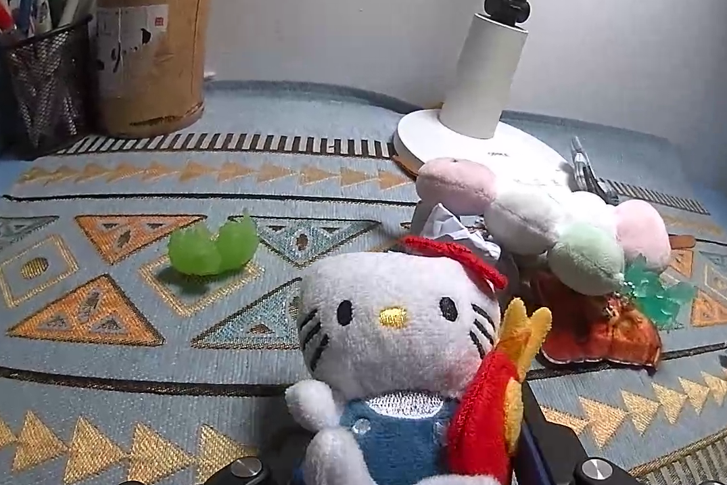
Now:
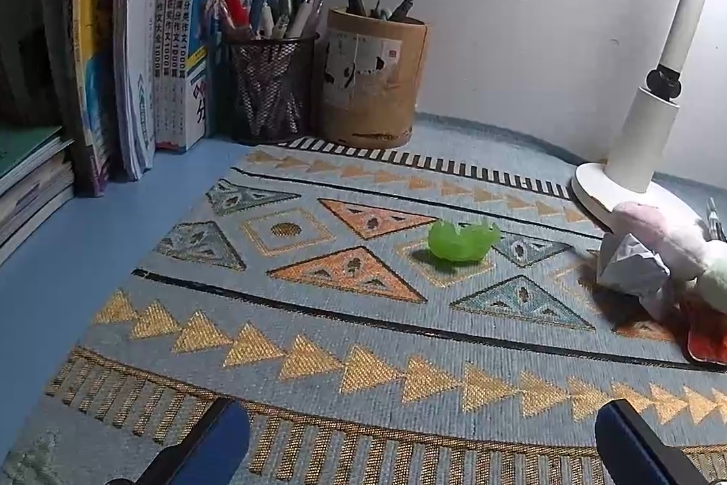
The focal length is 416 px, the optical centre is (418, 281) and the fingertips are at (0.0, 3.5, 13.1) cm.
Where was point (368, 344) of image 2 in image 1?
[92, 415]
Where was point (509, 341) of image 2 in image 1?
[263, 386]
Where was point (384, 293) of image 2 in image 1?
[116, 339]
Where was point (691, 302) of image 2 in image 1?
[545, 282]
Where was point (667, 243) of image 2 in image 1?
[495, 210]
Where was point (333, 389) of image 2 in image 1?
[58, 481]
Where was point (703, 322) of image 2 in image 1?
[563, 310]
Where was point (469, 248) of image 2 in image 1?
[215, 258]
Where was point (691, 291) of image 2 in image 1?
[544, 266]
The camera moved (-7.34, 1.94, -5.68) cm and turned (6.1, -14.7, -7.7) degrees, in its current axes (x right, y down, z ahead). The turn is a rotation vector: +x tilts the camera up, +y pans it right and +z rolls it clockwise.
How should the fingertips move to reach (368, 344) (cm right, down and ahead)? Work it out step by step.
Match in image 1: (92, 415)
Lens distortion: too large to triangulate
Depth ~ 19.5 cm
Right of the camera = (x - centre x) * depth / focal length = (368 - 418) * 19.5 / 416 = -2.3 cm
Down from the camera = (y - centre y) * depth / focal length = (344 - 281) * 19.5 / 416 = 3.0 cm
Offset = (right, down, depth) - fingertips = (-2.3, 3.0, 19.5) - (0.0, 3.5, 13.1) = (-2.3, -0.5, 6.4) cm
Would closing now pinch that exact spot? no
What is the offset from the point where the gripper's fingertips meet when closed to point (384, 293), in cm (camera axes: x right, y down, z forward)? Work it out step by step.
Match in image 1: (116, 339)
Lens distortion: too large to triangulate
Depth ~ 22.4 cm
Right of the camera = (x - centre x) * depth / focal length = (384 - 418) * 22.4 / 416 = -1.8 cm
Down from the camera = (y - centre y) * depth / focal length = (293 - 281) * 22.4 / 416 = 0.6 cm
Offset = (right, down, depth) - fingertips = (-1.8, 0.6, 22.4) - (0.0, 3.5, 13.1) = (-1.8, -2.9, 9.3) cm
Would closing now pinch that exact spot? no
